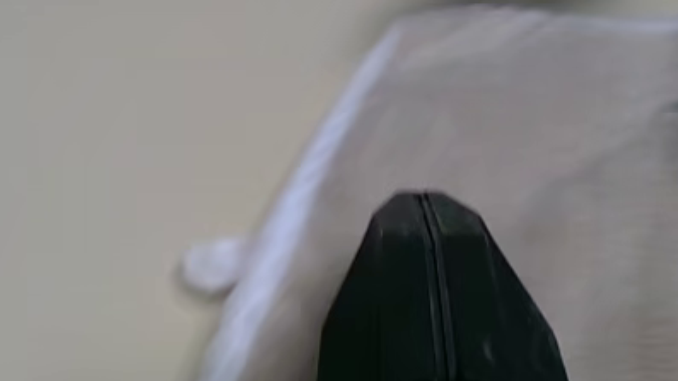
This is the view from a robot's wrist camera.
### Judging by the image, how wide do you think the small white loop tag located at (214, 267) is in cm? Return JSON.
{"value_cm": 1.8}

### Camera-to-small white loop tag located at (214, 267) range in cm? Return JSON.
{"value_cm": 19.4}

